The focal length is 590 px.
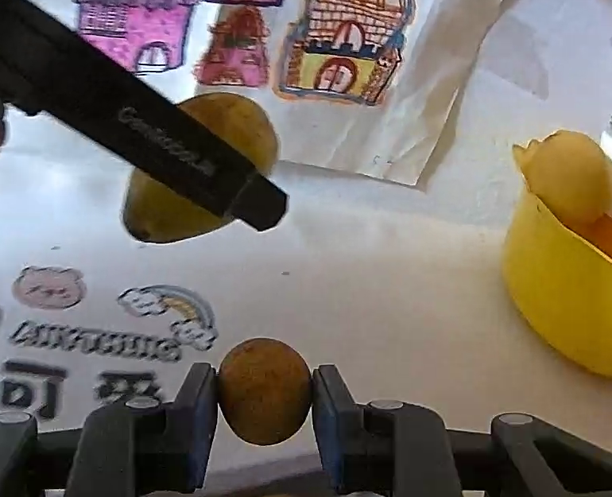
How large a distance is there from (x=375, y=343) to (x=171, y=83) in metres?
0.210

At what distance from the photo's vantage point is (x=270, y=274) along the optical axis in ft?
1.220

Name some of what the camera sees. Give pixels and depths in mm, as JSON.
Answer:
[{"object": "tablecloth", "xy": [4, 327], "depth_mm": 273}, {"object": "small round brown fruit", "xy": [264, 390], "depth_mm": 126}]

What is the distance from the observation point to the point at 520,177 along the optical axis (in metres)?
0.476

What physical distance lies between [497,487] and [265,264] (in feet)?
0.981

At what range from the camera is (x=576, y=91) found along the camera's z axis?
433 mm

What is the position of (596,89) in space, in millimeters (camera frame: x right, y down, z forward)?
(238, -127, 431)

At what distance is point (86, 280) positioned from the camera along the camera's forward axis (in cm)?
31.9

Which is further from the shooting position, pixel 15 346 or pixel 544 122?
pixel 544 122

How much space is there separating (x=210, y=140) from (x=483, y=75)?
32.0 centimetres

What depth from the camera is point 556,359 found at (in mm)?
383

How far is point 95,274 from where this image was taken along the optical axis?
0.324m

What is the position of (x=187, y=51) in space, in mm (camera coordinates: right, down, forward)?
(-75, -126, 360)

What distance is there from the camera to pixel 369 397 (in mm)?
314

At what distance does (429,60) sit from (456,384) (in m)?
0.218

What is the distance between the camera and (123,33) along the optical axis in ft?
1.146

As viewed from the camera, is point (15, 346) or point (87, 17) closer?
point (15, 346)

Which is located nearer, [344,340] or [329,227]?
[344,340]
